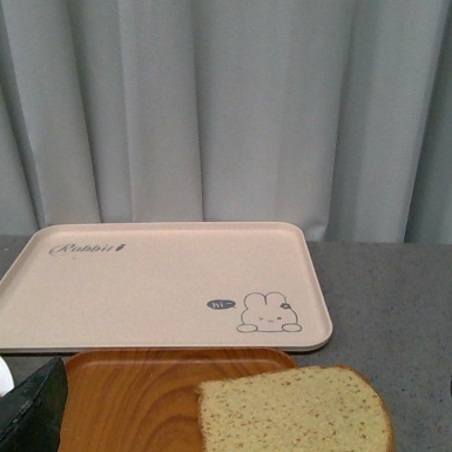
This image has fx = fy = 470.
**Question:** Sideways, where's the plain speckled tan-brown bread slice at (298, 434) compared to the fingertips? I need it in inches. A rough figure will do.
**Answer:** 2 right

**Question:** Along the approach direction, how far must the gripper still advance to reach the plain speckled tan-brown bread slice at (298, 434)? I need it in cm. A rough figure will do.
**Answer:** 16

